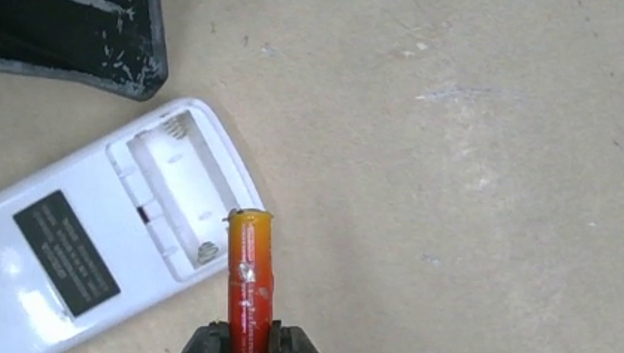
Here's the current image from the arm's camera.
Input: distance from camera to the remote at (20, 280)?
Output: About 19.0 cm from the camera.
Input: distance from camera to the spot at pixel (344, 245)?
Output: About 22.2 cm from the camera.
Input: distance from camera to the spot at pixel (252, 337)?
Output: About 12.6 cm from the camera.
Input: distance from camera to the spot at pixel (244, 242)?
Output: About 14.6 cm from the camera.
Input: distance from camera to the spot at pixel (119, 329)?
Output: About 21.3 cm from the camera.
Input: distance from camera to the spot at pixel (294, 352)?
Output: About 11.1 cm from the camera.
